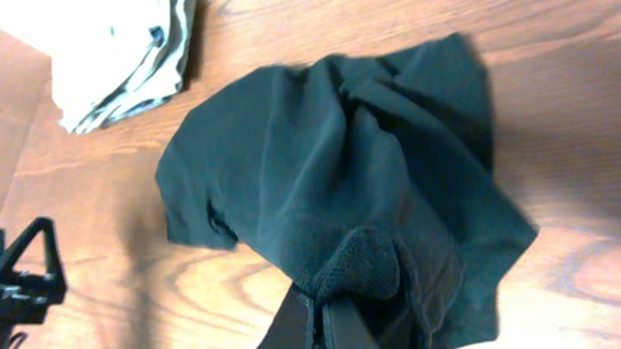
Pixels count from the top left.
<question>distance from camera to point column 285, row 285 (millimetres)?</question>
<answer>392 millimetres.</answer>
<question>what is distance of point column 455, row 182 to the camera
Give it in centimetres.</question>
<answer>31.2 centimetres.</answer>
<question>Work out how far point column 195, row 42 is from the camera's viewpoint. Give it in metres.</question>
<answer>0.625 metres.</answer>
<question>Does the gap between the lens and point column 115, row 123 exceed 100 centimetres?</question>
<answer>Nope.</answer>
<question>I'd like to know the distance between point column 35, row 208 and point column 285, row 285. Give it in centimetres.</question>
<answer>63.5 centimetres.</answer>
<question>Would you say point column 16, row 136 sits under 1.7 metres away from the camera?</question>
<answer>Yep.</answer>
